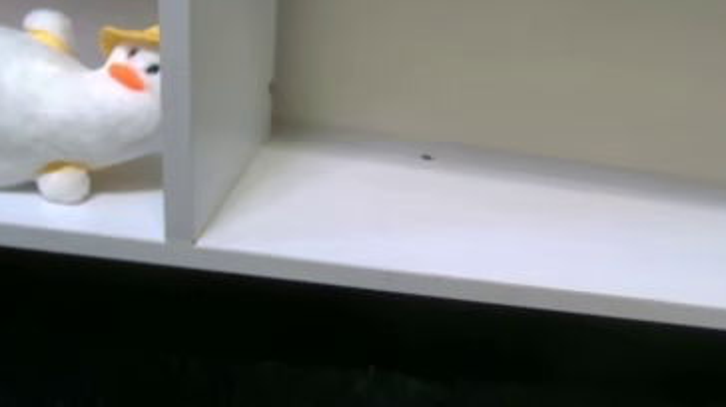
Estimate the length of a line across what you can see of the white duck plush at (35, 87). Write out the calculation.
True size ≈ 8.3 cm
Opposite edges: (35, 12), (35, 186)
Apparent size = 186 - 12 = 174 px
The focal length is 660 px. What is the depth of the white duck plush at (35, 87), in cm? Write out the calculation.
Distance from the camera = focal length · true size / apparent size = 660 · 8.3 / 174 = 31.5 cm
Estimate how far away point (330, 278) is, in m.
0.317
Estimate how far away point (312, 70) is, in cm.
46.5
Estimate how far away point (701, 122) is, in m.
0.498
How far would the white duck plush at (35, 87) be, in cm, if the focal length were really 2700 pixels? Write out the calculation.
Distance from the camera = focal length · true size / apparent size = 2700 · 8.3 / 174 = 128.8 cm
